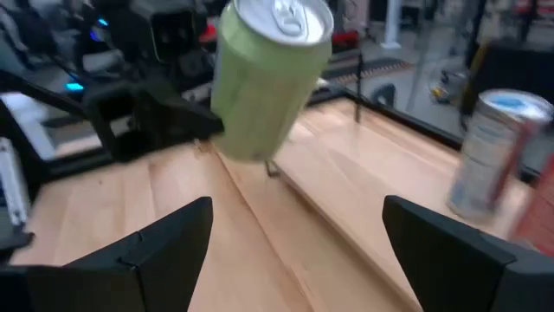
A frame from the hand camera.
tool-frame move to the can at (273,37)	Left: 11 mm, up: 63 mm and forward: 51 mm
